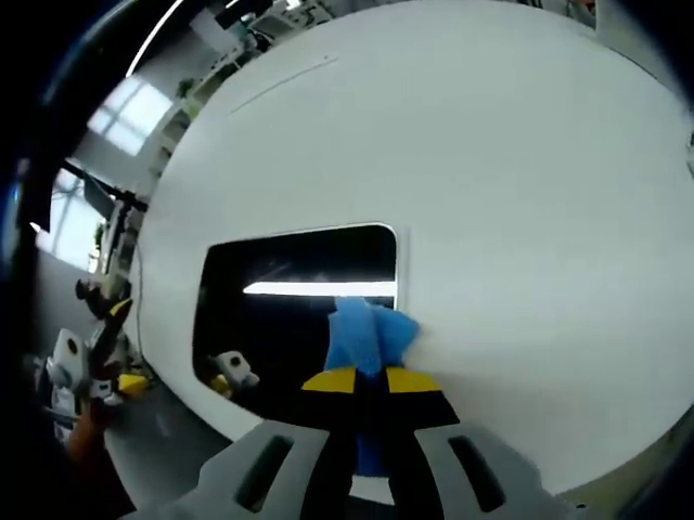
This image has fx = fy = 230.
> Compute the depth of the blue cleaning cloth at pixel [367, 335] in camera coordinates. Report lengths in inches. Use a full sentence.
Along the camera's viewing axis, the blue cleaning cloth at pixel [367, 335] is 4.2 inches out.
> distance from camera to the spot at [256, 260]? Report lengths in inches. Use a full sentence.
From the viewpoint of this photo, the spot at [256, 260] is 7.7 inches away.
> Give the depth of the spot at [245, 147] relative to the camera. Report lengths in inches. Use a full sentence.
Relative to the camera, the spot at [245, 147] sits at a depth of 11.3 inches.
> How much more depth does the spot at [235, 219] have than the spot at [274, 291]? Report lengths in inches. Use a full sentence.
Depth-wise, the spot at [235, 219] exceeds the spot at [274, 291] by 2.4 inches.
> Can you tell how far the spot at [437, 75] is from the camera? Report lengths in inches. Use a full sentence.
Looking through the camera, the spot at [437, 75] is about 7.6 inches away.
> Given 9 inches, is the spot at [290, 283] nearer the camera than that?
yes
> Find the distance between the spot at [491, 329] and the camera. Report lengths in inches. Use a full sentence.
The distance from the camera to the spot at [491, 329] comes out to 4.6 inches.
